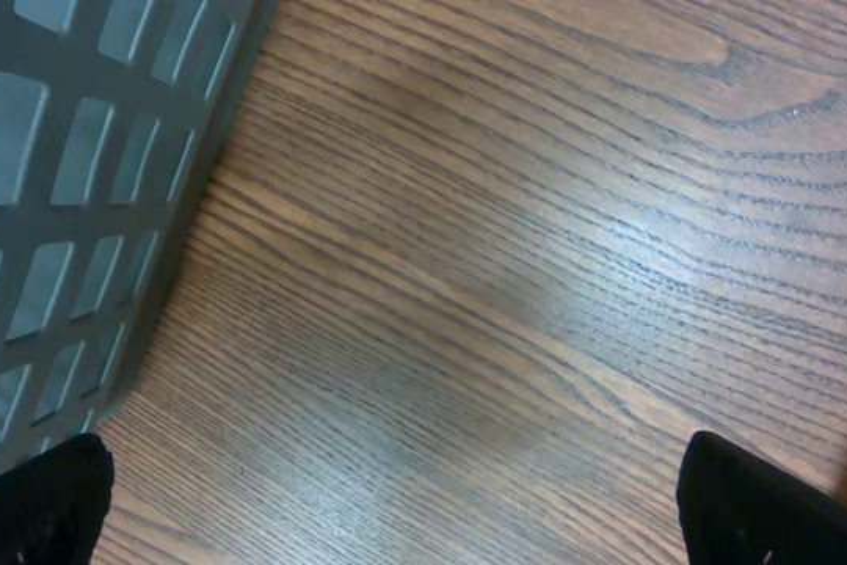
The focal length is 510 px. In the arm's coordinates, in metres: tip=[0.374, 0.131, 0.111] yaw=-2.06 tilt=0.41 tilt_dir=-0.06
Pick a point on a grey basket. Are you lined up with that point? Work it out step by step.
Grey basket: pixel (57, 101)
Going straight down, the gripper lands at: (430, 341)
Offset right in the image ≈ -0.084 m
Offset up in the image ≈ 0.074 m
Image right, in the arm's axes = (cos(yaw), sin(yaw)) = (cos(-2.06), sin(-2.06)) = (-0.470, -0.883)
Image up, in the arm's axes = (-sin(yaw), cos(yaw)) = (0.883, -0.470)
Move = offset right · image right + offset up · image up = -0.084 · (-0.470, -0.883) + 0.074 · (0.883, -0.470) = (0.105, 0.039) m
Target = tip + move = (0.374, 0.131) + (0.105, 0.039) = (0.479, 0.170) m
Length of the move = √(0.105² + 0.039²) = 0.112 m
Lined up (within 0.02 m)? 0.112 ≥ 0.02, so no
